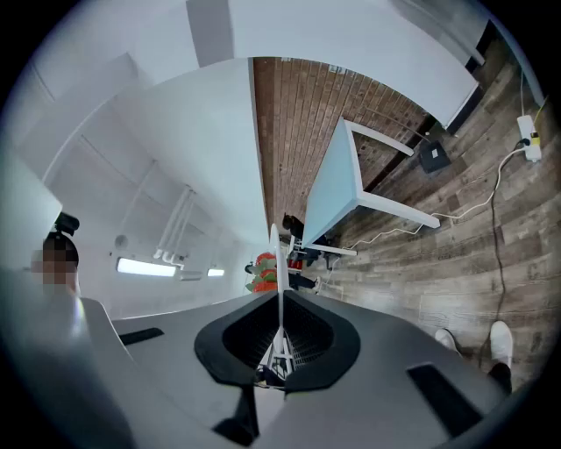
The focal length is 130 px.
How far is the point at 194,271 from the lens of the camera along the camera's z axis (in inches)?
107.49

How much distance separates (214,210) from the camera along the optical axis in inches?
113.20

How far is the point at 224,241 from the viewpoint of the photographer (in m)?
4.462

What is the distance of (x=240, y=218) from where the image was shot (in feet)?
10.020

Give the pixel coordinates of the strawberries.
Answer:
[264,272]

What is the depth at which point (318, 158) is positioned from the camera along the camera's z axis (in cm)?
126.5

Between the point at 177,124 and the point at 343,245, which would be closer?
the point at 177,124

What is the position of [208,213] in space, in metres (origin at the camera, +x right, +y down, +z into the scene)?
(-1.883, -0.298, 3.126)

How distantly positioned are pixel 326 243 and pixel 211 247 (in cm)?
326.4

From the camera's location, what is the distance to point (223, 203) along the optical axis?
2422 millimetres

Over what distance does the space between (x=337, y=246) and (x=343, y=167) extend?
179.5cm

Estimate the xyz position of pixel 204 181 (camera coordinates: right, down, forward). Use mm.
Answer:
(-1179, -675, 1804)

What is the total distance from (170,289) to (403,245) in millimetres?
4107

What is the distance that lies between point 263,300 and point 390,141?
139.3 centimetres

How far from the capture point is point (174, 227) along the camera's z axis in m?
1.817

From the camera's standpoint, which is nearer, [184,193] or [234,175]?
[234,175]

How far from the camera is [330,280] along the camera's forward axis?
219.5cm

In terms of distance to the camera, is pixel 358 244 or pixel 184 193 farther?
pixel 184 193
